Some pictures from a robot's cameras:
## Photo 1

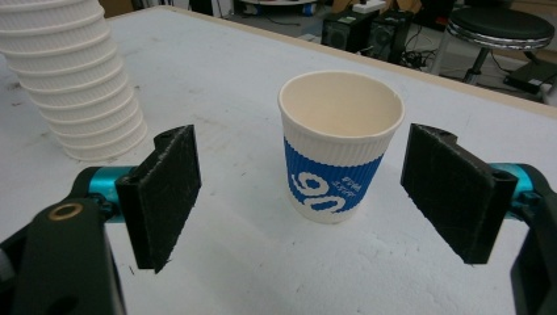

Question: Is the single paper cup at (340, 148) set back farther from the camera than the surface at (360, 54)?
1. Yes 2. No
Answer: 2

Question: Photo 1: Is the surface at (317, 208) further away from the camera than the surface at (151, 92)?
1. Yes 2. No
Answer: 2

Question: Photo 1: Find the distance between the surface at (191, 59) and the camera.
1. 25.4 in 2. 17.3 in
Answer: 2

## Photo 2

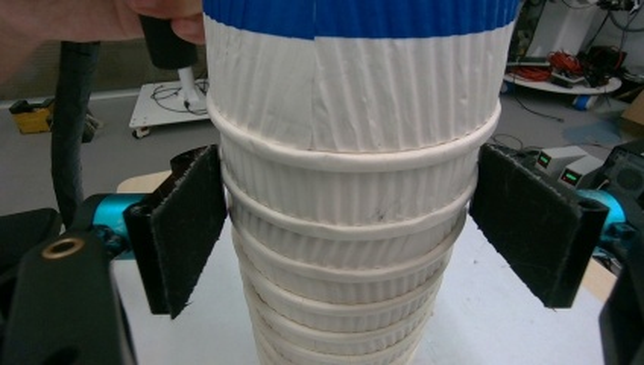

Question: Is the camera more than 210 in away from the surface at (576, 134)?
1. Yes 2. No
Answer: 2

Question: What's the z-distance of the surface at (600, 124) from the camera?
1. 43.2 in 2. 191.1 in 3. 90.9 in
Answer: 3

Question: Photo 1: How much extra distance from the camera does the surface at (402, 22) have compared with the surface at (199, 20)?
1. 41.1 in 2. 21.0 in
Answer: 1

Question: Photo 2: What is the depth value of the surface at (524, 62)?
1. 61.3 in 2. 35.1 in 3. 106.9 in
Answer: 3

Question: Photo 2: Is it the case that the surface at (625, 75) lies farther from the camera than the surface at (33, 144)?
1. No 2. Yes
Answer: 2

